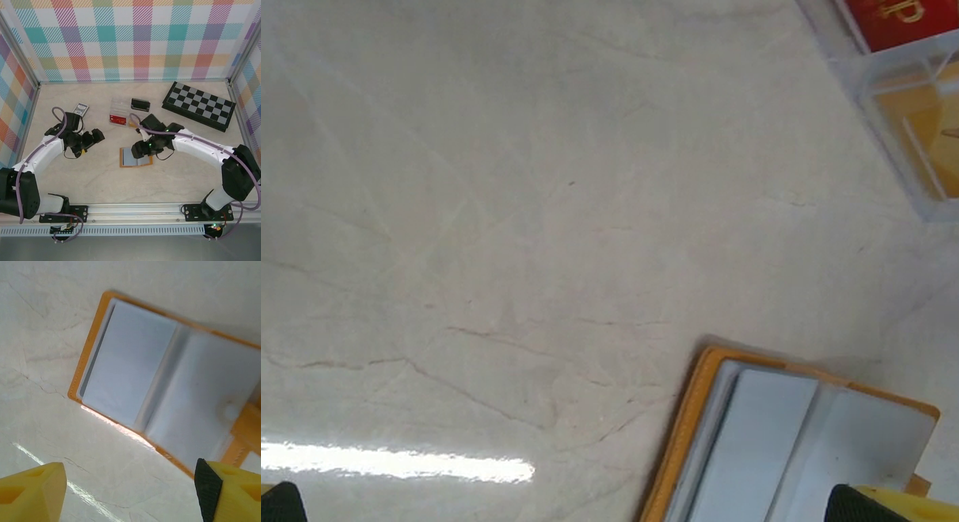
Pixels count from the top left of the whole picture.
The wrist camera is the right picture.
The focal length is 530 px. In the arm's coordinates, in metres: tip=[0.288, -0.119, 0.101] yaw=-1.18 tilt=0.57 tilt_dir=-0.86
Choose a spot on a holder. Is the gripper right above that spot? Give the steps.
Holder: at (785, 475)
Where the gripper would land: (418, 363)
Offset right in the picture ~ 0.169 m
Offset up in the picture ~ -0.091 m
Picture right, in the arm's axes = (cos(yaw), sin(yaw)) = (cos(-1.18), sin(-1.18)) = (0.381, -0.925)
Picture up, in the arm's axes = (-sin(yaw), cos(yaw)) = (0.925, 0.381)
Move = offset right * picture right + offset up * picture up = 0.169 * (0.381, -0.925) + (-0.091) * (0.925, 0.381) = (-0.020, -0.191) m
Target = tip + move = (0.288, -0.119) + (-0.020, -0.191) = (0.268, -0.310) m
Distance to move = sqrt((-0.020)**2 + (-0.191)**2) = 0.192 m
Lined up (within 0.02 m)? 0.192 >= 0.02, so no
